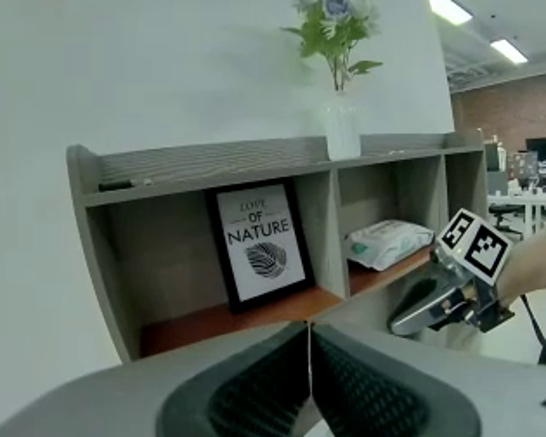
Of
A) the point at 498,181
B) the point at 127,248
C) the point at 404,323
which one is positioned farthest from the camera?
the point at 498,181

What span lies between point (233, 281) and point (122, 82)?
347 mm

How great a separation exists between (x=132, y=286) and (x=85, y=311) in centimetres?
8.2

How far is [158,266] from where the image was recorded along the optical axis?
39.4cm

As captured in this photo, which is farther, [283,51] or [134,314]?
[283,51]

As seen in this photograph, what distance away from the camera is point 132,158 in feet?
1.151

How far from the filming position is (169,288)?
40.3 cm

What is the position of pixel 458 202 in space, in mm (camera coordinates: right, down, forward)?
(564, -42, 677)

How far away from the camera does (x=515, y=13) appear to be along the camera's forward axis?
75.48 inches

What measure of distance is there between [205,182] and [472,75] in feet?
19.696

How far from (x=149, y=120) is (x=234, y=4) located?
26.8cm

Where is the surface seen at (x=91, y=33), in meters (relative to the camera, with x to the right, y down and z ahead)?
(-0.288, -0.270, 0.308)

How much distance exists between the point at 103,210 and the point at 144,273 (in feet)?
0.377

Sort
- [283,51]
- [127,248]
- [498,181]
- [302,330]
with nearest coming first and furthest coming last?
[302,330] → [127,248] → [283,51] → [498,181]

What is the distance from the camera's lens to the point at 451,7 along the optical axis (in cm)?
153.3

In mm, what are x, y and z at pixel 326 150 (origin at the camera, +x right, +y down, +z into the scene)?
(104, -134, 489)

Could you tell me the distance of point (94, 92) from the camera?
12.88 inches

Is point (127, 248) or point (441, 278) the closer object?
point (441, 278)

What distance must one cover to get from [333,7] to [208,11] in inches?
9.17

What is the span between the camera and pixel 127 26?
328mm

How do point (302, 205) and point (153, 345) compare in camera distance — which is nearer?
point (153, 345)

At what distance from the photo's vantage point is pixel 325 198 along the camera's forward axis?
0.383 meters

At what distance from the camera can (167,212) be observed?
15.46 inches
